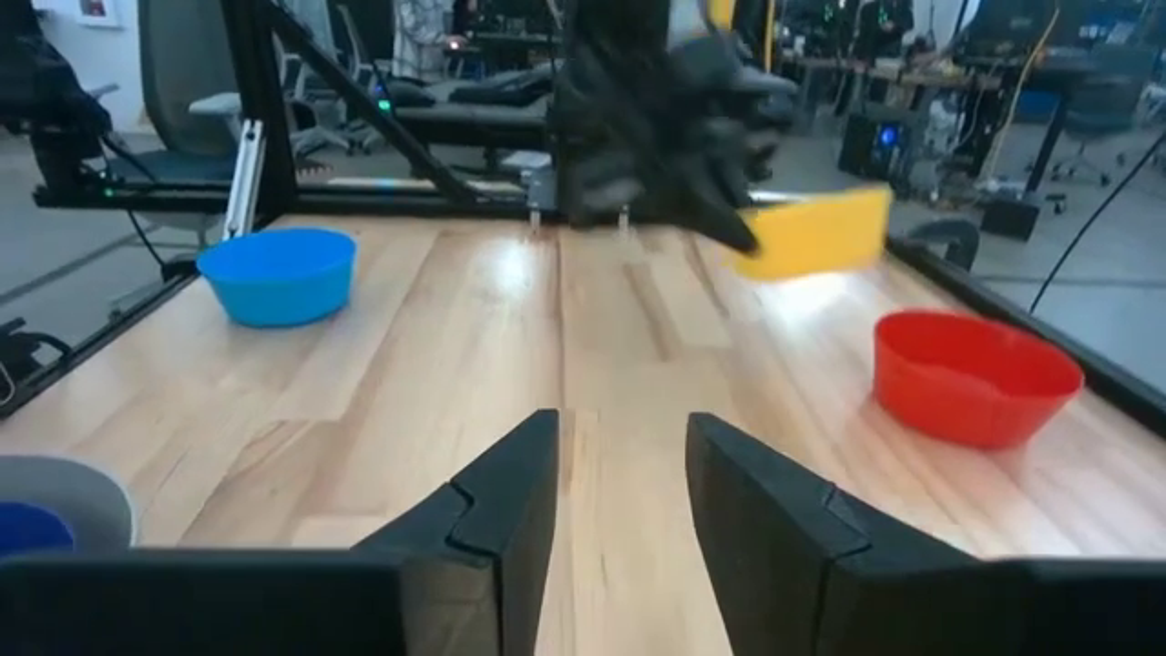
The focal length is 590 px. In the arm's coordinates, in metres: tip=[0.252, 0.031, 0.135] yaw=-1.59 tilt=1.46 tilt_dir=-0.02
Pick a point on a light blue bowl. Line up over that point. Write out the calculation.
Light blue bowl: at (285, 285)
Where the gripper would land: below the picture
Gap right in the picture ≈ -0.230 m
Gap up in the picture ≈ 0.322 m
Picture right, in the arm's axes = (cos(yaw), sin(yaw)) = (cos(-1.59), sin(-1.59)) = (-0.019, -1.000)
Picture up, in the arm's axes = (-sin(yaw), cos(yaw)) = (1.000, -0.019)
Move = gap right * picture right + gap up * picture up = -0.230 * (-0.019, -1.000) + 0.322 * (1.000, -0.019) = (0.326, 0.224) m
Target = tip + move = (0.252, 0.031) + (0.326, 0.224) = (0.578, 0.255) m
Length of the move = sqrt(0.326^2 + 0.224^2) = 0.396 m
Lined up before moving (within 0.02 m)? 0.396 >= 0.02, so no
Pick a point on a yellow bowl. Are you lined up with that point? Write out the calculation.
Yellow bowl: at (820, 234)
Where the gripper would land: below the picture
Gap right in the picture ≈ 0.146 m
Gap up in the picture ≈ 0.278 m
Picture right, in the arm's axes = (cos(yaw), sin(yaw)) = (cos(-1.59), sin(-1.59)) = (-0.019, -1.000)
Picture up, in the arm's axes = (-sin(yaw), cos(yaw)) = (1.000, -0.019)
Move = gap right * picture right + gap up * picture up = 0.146 * (-0.019, -1.000) + 0.278 * (1.000, -0.019) = (0.275, -0.151) m
Target = tip + move = (0.252, 0.031) + (0.275, -0.151) = (0.527, -0.120) m
Length of the move = sqrt(0.275^2 + (-0.151)^2) = 0.314 m
Lined up (within 0.02 m)? 0.314 >= 0.02, so no
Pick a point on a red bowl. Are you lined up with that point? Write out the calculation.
Red bowl: at (970, 409)
Where the gripper would land: below the picture
Gap right in the picture ≈ 0.229 m
Gap up in the picture ≈ 0.204 m
Picture right, in the arm's axes = (cos(yaw), sin(yaw)) = (cos(-1.59), sin(-1.59)) = (-0.019, -1.000)
Picture up, in the arm's axes = (-sin(yaw), cos(yaw)) = (1.000, -0.019)
Move = gap right * picture right + gap up * picture up = 0.229 * (-0.019, -1.000) + 0.204 * (1.000, -0.019) = (0.200, -0.233) m
Target = tip + move = (0.252, 0.031) + (0.200, -0.233) = (0.452, -0.202) m
Length of the move = sqrt(0.200^2 + (-0.233)^2) = 0.307 m
Lined up (within 0.02 m)? 0.307 >= 0.02, so no
